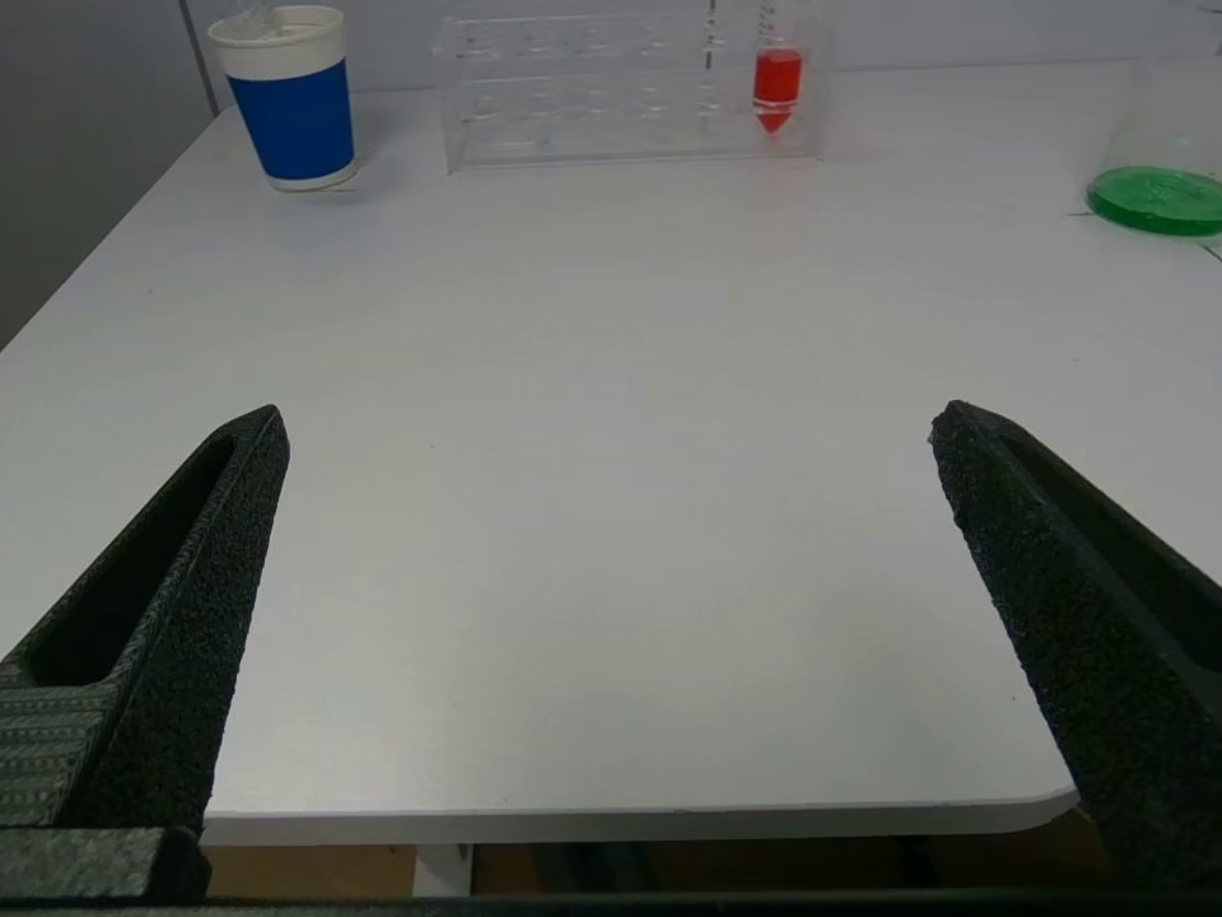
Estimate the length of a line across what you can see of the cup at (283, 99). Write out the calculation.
True size ≈ 6.5 cm
Endpoints: (238, 105), (347, 92)
Apparent size = sqrt((347 - 238)^2 + (105 - 92)^2) = 110 px
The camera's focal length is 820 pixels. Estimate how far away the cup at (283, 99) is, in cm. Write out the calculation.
Depth = focal length * true size / apparent size = 820 * 6.5 / 110 = 48.5 cm
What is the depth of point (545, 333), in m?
0.385
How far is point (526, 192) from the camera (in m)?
0.503
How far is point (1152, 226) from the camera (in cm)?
42.4
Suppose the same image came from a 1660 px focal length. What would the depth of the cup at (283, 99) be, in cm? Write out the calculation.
Depth = focal length * true size / apparent size = 1660 * 6.5 / 110 = 98.1 cm
